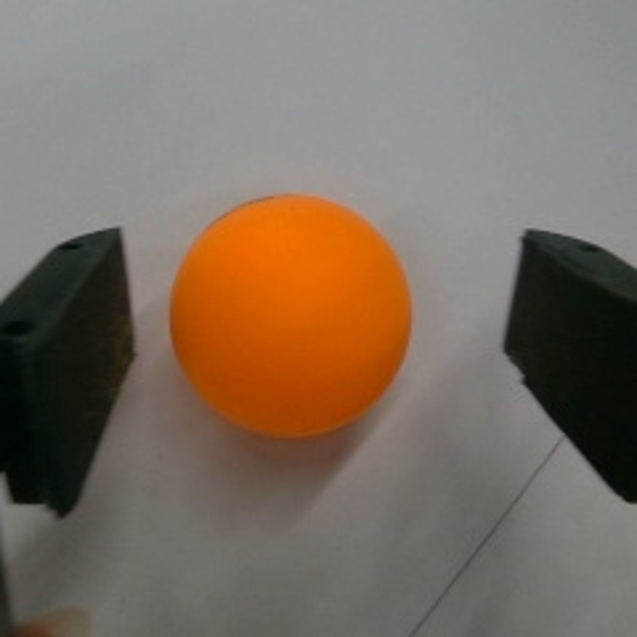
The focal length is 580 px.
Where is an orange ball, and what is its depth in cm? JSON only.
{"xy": [290, 298], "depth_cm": 8.1}
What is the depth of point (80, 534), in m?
0.098
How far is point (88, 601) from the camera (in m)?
0.094
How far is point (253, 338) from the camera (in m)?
0.082
